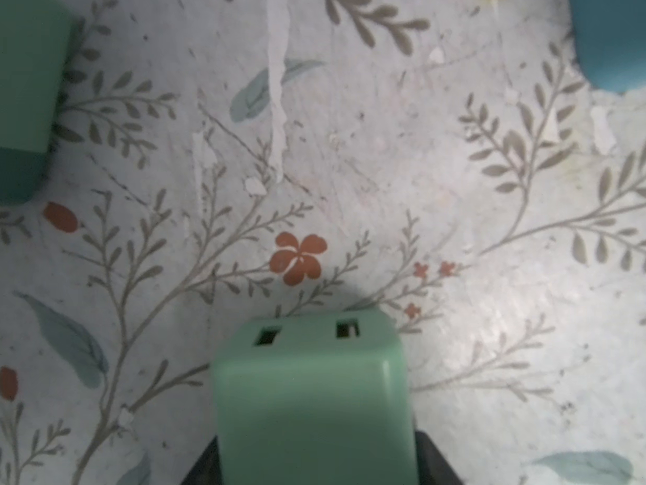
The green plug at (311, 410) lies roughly 32 millimetres from the fingertips.
